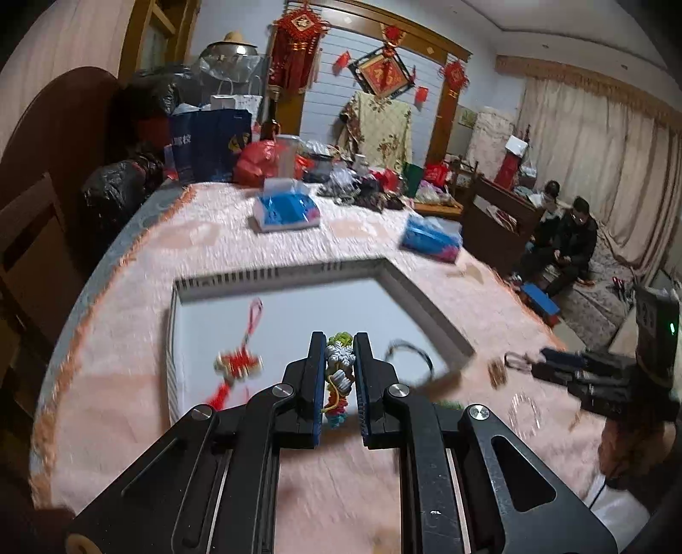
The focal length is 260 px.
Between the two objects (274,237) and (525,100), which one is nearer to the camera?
(274,237)

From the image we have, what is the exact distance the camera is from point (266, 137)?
83.0 centimetres

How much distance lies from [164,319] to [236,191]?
514mm

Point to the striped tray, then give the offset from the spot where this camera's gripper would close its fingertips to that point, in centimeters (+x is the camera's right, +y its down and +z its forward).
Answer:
(273, 273), offset (-8.9, -4.3, 23.3)

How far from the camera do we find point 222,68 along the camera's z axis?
1269mm

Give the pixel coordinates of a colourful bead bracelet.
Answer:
(339,367)

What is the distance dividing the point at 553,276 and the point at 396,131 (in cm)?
234.8

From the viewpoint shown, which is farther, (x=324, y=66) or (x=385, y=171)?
(x=324, y=66)

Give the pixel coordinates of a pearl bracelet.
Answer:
[524, 411]

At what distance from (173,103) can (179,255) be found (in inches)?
37.87

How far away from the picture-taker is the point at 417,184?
2108mm

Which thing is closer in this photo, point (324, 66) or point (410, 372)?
point (410, 372)

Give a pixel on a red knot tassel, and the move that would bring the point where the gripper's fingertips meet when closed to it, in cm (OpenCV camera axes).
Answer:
(239, 365), offset (-10.3, 5.6, 12.3)

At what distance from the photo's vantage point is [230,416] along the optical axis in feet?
0.224

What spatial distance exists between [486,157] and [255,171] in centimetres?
349.3

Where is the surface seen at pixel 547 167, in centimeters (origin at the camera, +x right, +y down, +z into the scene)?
(276.6, -146.3, 238.3)

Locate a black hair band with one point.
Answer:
[409,356]

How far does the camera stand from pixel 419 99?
2653 mm

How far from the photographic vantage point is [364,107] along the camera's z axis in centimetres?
245.0

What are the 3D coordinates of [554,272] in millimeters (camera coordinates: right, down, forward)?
(1996, -61, 1807)

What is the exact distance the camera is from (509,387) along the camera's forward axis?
0.281m

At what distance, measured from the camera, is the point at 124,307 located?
28.3cm
